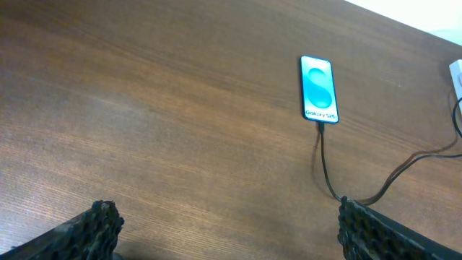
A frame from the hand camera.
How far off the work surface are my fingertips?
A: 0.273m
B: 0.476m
A: 0.273m
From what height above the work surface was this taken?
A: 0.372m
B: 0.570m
A: 0.372m
